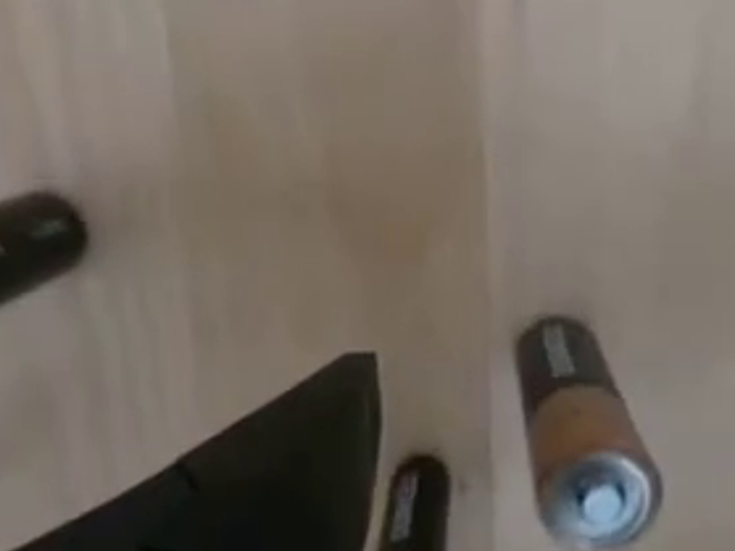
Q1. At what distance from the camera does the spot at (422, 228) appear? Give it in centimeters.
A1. ~12.4 centimeters

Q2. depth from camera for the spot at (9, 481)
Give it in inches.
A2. ~5.6 inches

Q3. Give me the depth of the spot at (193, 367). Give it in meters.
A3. ~0.134 meters

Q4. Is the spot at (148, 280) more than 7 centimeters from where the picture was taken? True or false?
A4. true

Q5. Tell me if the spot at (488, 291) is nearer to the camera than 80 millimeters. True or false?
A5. false

